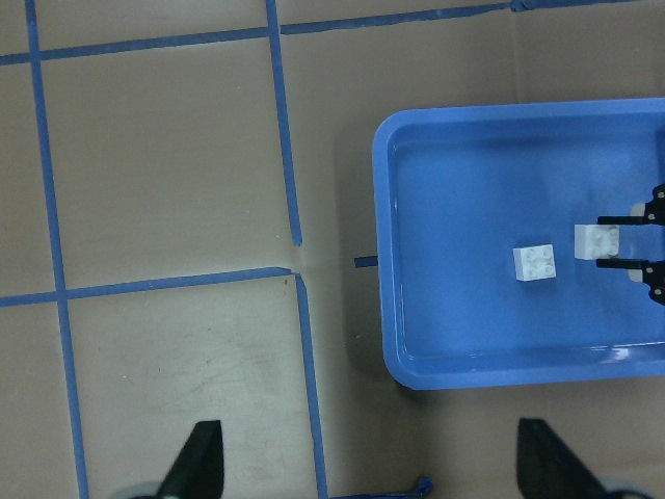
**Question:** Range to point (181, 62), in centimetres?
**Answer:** 48.4 centimetres

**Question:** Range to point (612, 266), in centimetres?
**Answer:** 43.2 centimetres

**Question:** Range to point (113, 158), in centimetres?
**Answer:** 48.5 centimetres

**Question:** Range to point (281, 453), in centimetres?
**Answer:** 49.1 centimetres

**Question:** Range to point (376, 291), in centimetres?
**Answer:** 48.9 centimetres

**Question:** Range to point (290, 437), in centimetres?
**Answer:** 49.1 centimetres

